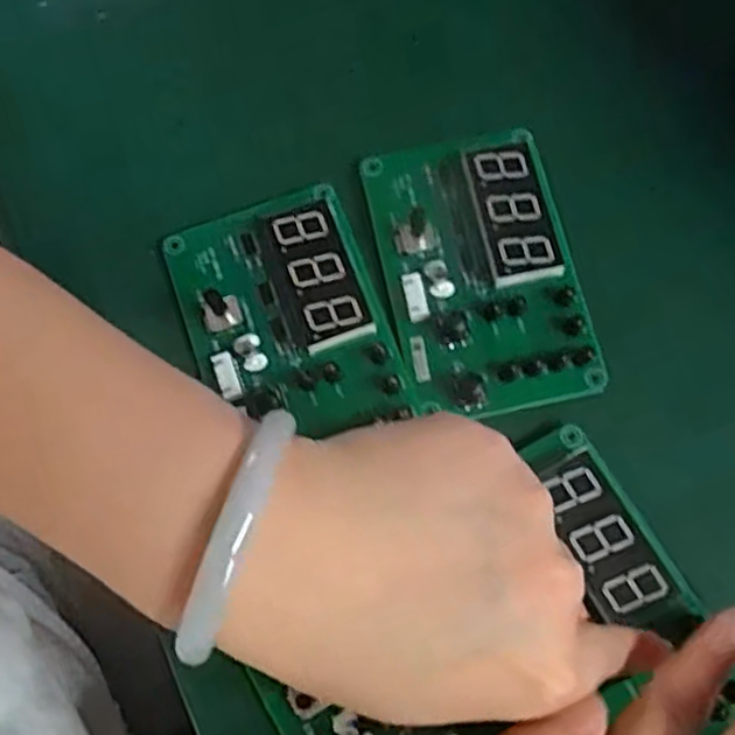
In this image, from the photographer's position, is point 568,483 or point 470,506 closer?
point 470,506

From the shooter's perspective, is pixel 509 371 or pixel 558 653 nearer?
pixel 558 653

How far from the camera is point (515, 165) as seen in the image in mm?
325

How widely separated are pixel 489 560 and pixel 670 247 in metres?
0.304

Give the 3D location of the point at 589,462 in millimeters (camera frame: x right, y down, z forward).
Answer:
(81, 35, 284)

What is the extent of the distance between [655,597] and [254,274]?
0.194m

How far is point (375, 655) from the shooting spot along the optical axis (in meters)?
0.191

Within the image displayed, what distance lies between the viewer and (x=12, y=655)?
1.008 feet

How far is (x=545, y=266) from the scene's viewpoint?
0.311 meters

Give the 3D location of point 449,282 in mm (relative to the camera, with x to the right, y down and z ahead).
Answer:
(33, -34, 315)

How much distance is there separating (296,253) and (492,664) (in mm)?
178

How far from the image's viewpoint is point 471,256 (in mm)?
322

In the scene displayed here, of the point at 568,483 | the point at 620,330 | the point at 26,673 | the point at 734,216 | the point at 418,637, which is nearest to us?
the point at 418,637

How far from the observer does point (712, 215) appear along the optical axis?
42.5 cm

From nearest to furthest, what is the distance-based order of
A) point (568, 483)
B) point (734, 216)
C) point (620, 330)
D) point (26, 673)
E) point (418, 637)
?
point (418, 637) < point (568, 483) < point (26, 673) < point (734, 216) < point (620, 330)

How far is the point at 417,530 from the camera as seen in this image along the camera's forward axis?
19.3 centimetres

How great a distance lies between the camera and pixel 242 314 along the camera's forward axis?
313 millimetres

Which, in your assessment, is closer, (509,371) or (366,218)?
(509,371)

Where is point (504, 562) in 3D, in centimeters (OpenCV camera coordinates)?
(3.5, 5.0, 19.7)

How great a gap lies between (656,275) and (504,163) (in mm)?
166

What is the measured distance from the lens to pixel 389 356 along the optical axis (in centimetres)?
30.7

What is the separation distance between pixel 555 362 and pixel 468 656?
0.146m

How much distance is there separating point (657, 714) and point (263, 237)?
221 mm
